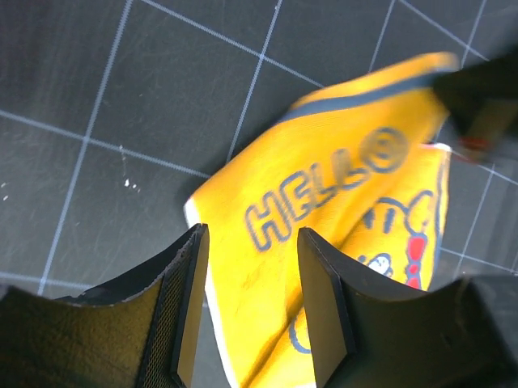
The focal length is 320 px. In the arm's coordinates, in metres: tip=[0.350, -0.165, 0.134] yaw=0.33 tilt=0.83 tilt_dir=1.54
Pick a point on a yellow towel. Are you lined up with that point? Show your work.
Yellow towel: at (341, 153)
Going straight down, the gripper lands at: (203, 203)
Gap right in the image ≈ 0.123 m
Gap up in the image ≈ 0.040 m
Image right, in the arm's axes = (cos(yaw), sin(yaw)) = (cos(0.33), sin(0.33)) = (0.946, 0.324)
Image up, in the arm's axes = (-sin(yaw), cos(yaw)) = (-0.324, 0.946)
Move = gap right × image right + gap up × image up = 0.123 × (0.946, 0.324) + 0.040 × (-0.324, 0.946) = (0.103, 0.078) m
Goal = tip + move = (0.350, -0.165) + (0.103, 0.078) = (0.453, -0.087) m
Distance to move = √(0.103² + 0.078²) = 0.129 m
Lined up (within 0.02 m)? 0.129 ≥ 0.02, so no
